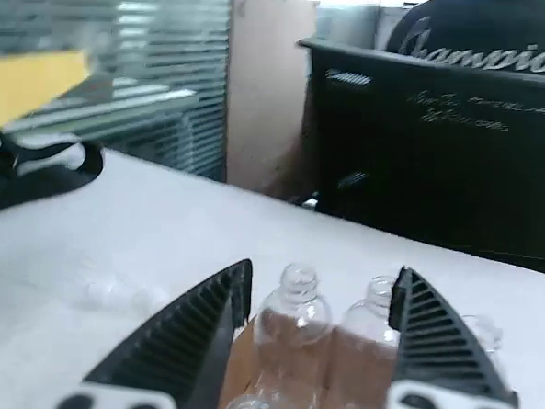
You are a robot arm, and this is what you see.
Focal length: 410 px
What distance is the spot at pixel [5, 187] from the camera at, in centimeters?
48.6cm

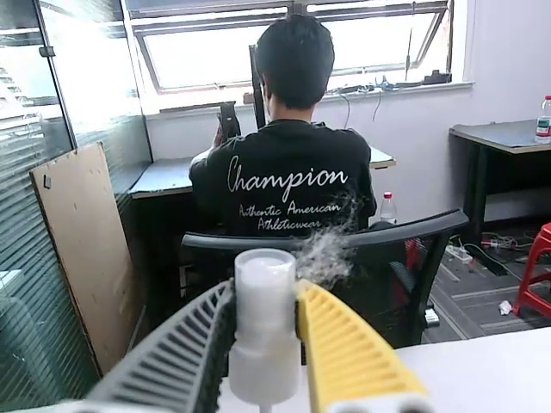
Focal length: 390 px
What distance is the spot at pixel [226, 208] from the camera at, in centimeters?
98.2cm

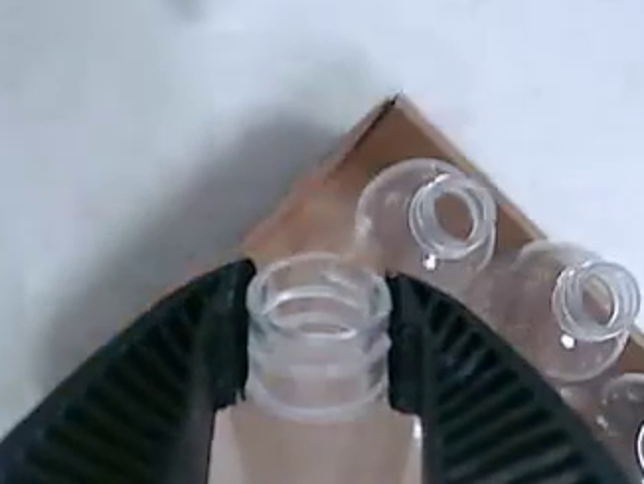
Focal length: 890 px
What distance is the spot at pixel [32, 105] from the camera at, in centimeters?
32.9cm

